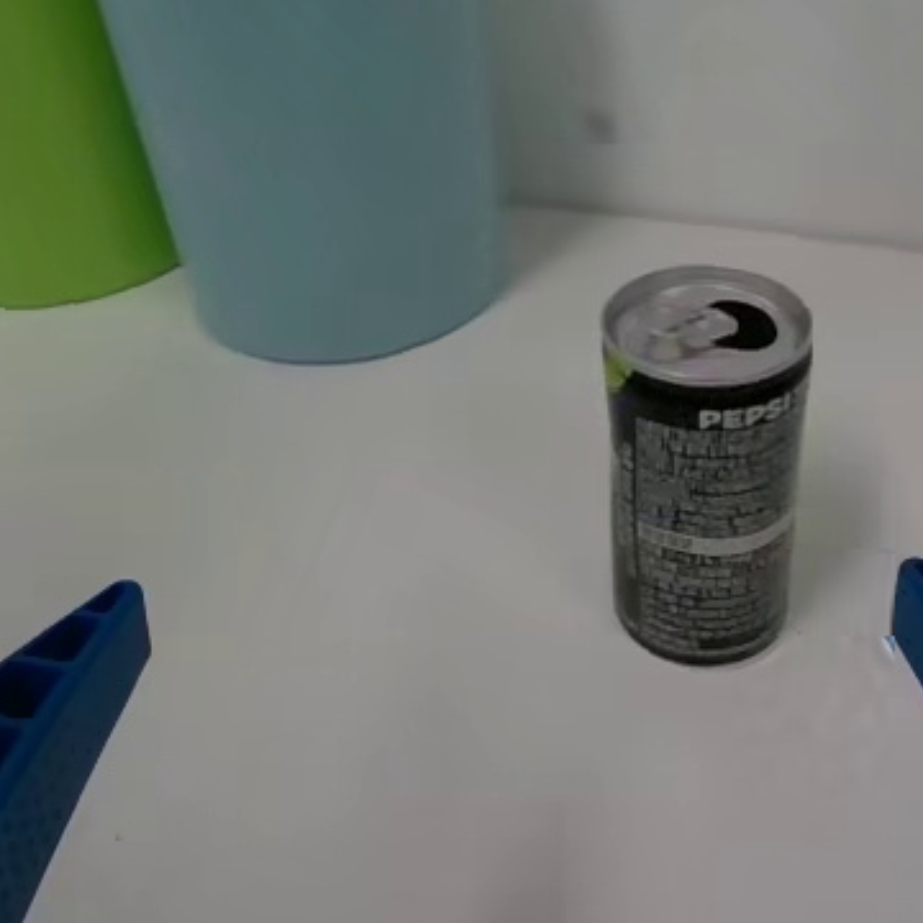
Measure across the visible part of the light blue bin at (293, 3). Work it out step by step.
Real span ≈ 14.3 cm
Edges: (125, 69), (483, 45)
Span in the image = √((483 - 125)² + (69 - 45)²) = 359 px
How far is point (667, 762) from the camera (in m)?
0.265
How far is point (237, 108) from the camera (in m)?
0.380
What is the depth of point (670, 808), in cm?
25.4
